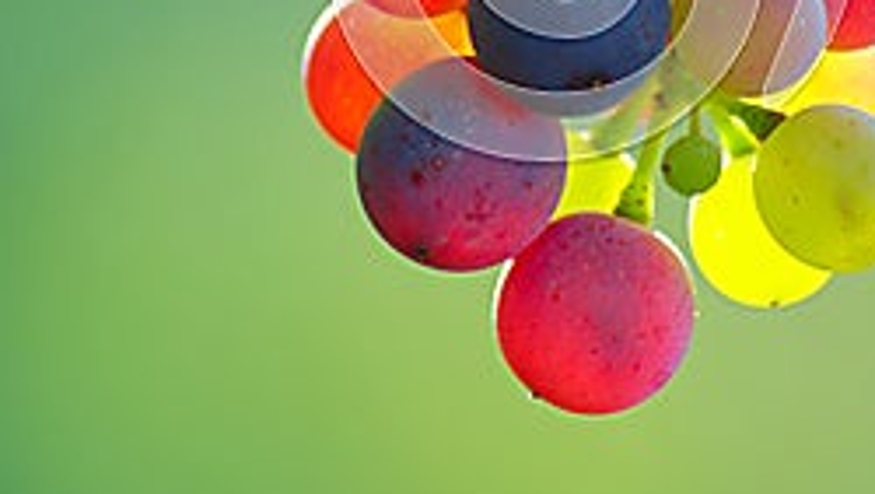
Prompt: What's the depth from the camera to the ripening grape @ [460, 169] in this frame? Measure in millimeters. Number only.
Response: 251

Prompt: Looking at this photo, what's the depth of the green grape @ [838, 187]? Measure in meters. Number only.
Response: 0.257

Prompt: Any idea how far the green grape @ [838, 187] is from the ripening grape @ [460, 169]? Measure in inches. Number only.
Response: 1.0

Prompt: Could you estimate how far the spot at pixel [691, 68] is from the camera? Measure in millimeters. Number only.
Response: 259

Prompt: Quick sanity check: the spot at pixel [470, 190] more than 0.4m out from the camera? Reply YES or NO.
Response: NO

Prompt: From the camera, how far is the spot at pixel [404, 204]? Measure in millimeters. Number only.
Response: 252

